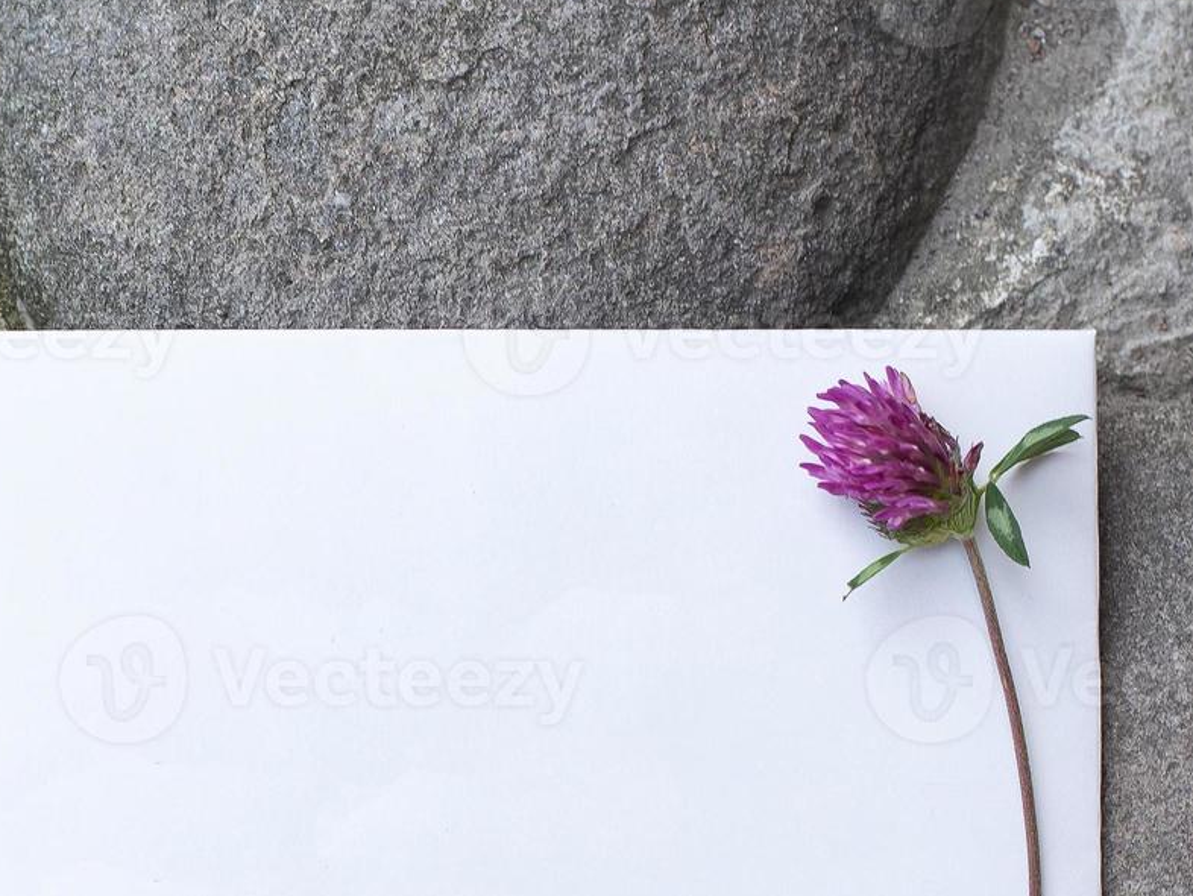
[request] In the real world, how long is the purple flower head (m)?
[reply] 0.026 meters.
